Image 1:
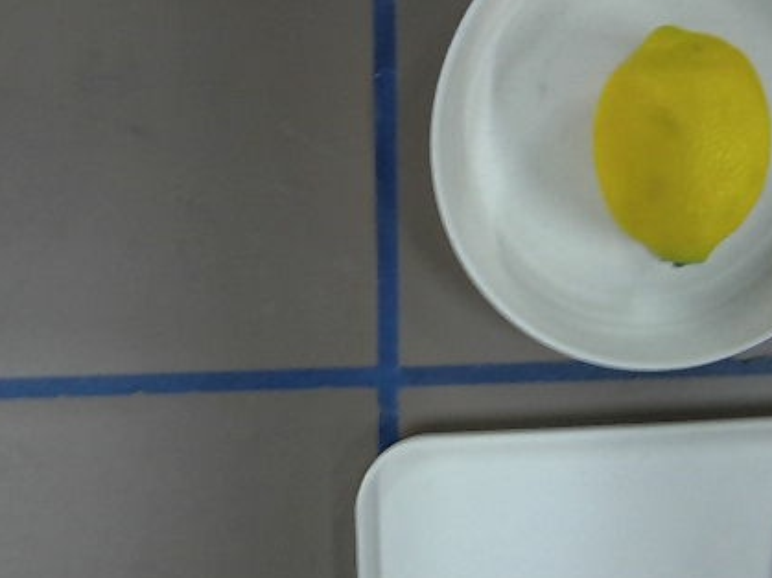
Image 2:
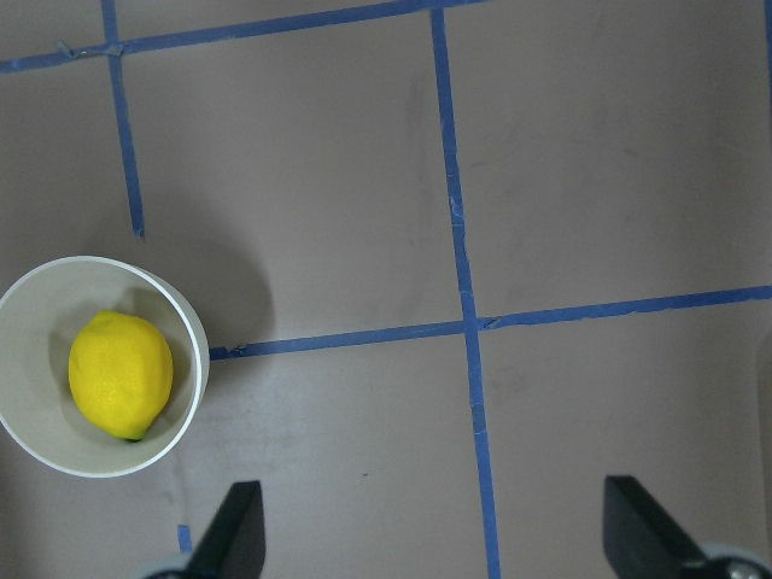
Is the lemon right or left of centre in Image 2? Left.
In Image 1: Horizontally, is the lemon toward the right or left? Right.
